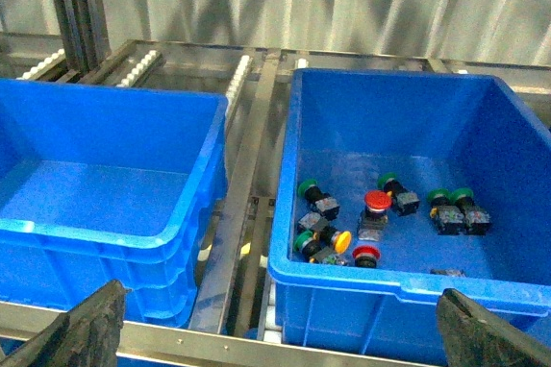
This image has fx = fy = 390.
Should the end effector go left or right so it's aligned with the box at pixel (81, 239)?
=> Left.
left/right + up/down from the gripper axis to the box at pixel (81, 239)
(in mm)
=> 168 millimetres left, 145 millimetres down.
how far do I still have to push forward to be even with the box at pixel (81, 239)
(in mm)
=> ~236 millimetres.
